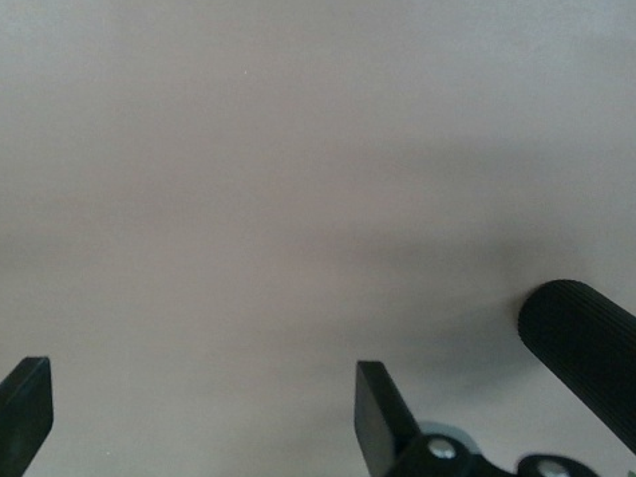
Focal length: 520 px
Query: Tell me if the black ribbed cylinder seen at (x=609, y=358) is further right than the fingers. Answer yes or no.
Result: Yes.
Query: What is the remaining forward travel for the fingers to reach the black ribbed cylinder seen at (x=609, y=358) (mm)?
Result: 269 mm.
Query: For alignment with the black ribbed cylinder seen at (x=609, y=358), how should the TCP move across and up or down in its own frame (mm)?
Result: Right: 334 mm, then down: 126 mm.
